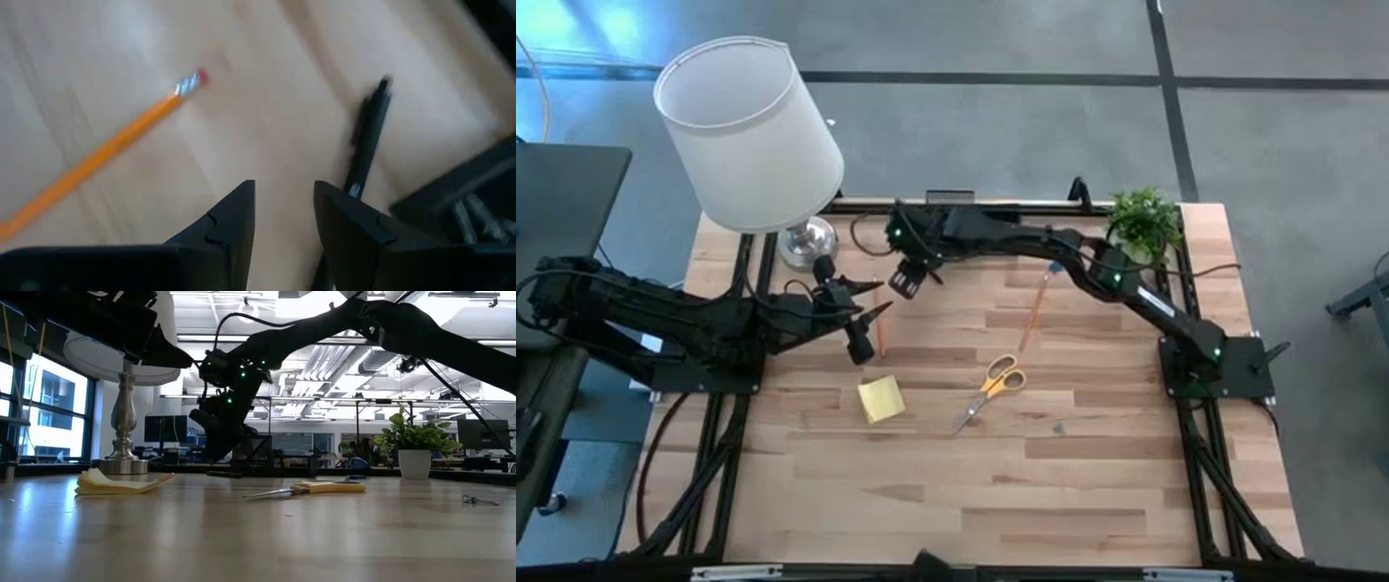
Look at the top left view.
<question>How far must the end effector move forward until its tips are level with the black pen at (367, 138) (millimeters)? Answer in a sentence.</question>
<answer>The black pen at (367, 138) lies ahead of the gripper tips, along the gripper axis, by 37 millimeters.</answer>
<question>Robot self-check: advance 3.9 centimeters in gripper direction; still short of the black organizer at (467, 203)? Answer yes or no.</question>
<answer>No</answer>
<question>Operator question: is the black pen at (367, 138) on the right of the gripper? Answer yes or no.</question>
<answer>Yes</answer>
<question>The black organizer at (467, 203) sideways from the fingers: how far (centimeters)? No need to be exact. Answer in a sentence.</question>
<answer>Taken left-right from the claw, the black organizer at (467, 203) is located 10 centimeters right.</answer>
